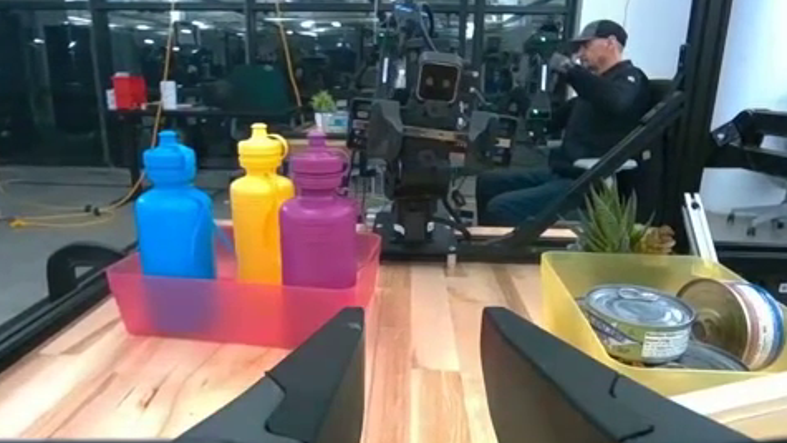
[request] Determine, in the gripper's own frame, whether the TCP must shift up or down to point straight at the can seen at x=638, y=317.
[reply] Down
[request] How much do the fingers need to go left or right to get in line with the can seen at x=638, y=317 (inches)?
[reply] 7.7 inches to the right
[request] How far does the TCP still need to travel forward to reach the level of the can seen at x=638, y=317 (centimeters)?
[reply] Approx. 28.7 centimeters
